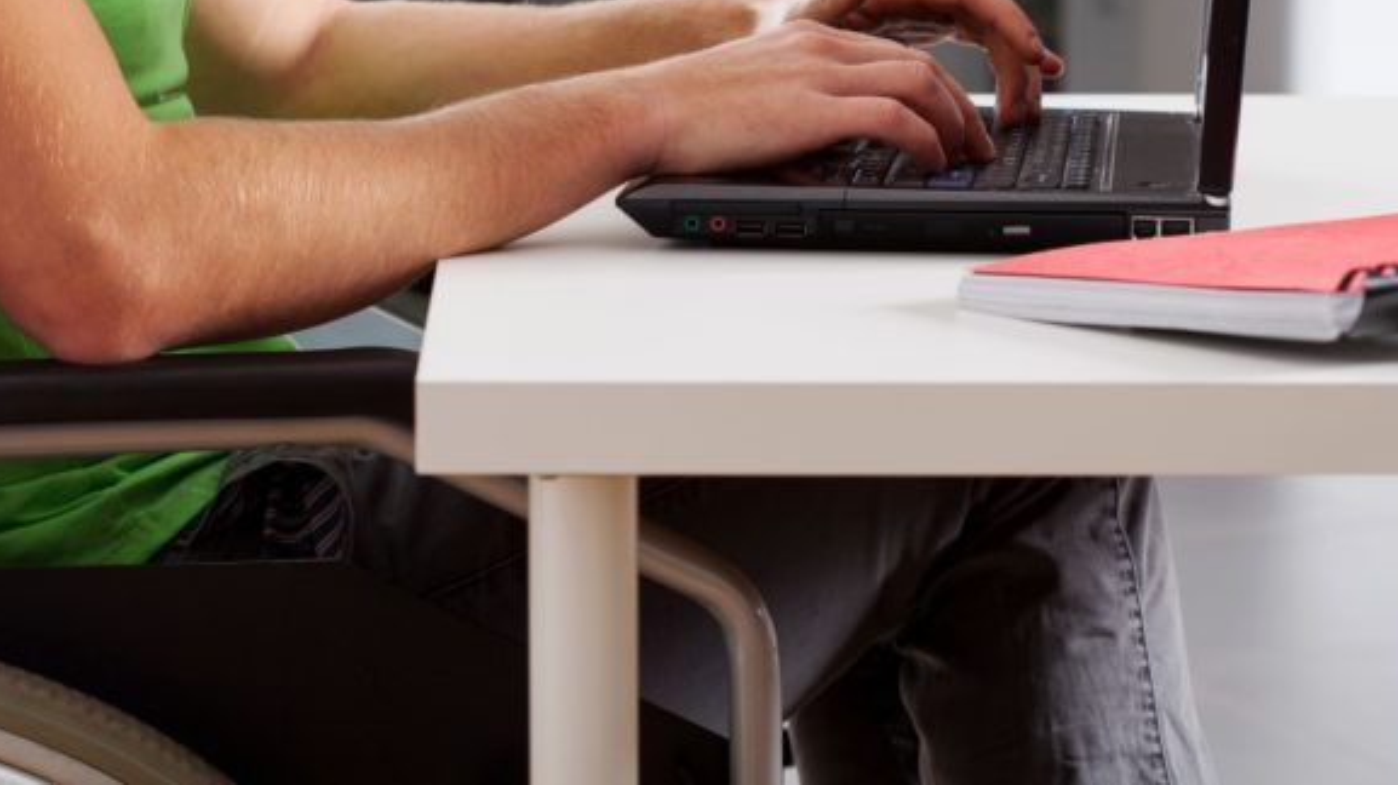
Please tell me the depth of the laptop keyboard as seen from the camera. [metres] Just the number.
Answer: 1.75
